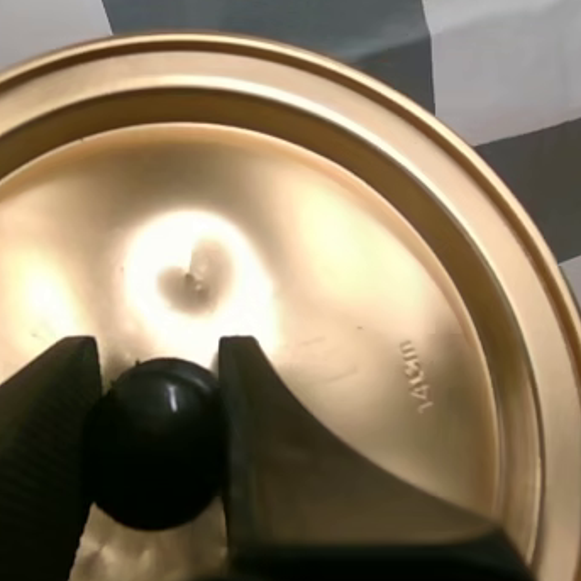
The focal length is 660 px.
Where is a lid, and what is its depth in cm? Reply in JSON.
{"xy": [160, 193], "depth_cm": 14.6}
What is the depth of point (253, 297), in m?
0.144
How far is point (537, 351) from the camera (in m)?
0.130
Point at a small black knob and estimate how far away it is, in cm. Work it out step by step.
Position in the image: (156, 431)
Edge pixels: (154, 359), (154, 529)
Span in pixels = 529 - 359 = 170 px
Real span ~ 2.8 cm
Depth = focal length * real span / span in pixels = 660 * 2.8 / 170 = 10.9 cm
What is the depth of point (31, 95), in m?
0.141
